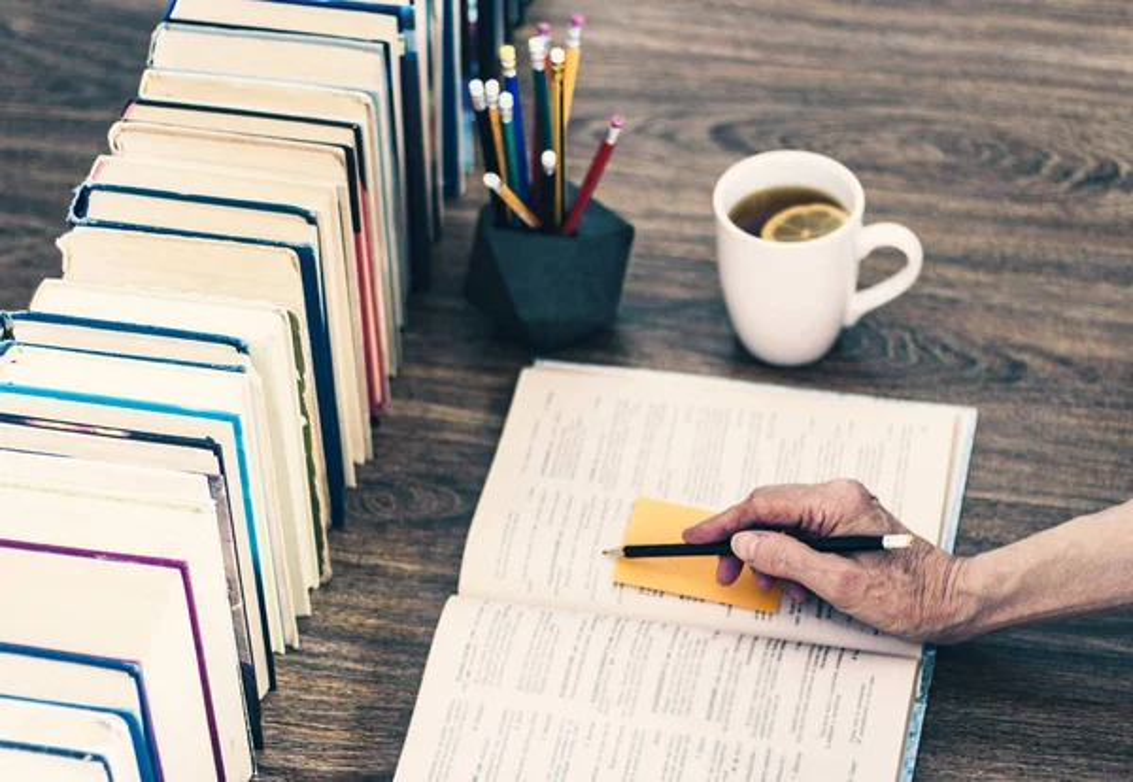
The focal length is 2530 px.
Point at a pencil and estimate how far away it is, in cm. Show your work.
Location: (814, 543)
Edge pixels: (607, 554), (909, 539)
Size in the image = sqrt((909 - 607)^2 + (554 - 539)^2) = 302 px
True size ≈ 15.3 cm
Distance = focal length * true size / size in the image = 2530 * 15.3 / 302 = 128.2 cm
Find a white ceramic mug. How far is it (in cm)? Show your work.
Location: (801, 272)
Edge pixels: (788, 152), (814, 359)
Size in the image = sqrt((814 - 788)^2 + (359 - 152)^2) = 209 px
True size ≈ 11.7 cm
Distance = focal length * true size / size in the image = 2530 * 11.7 / 209 = 141.6 cm
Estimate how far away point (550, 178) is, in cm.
140.1
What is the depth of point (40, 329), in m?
1.204
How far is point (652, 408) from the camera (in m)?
1.417
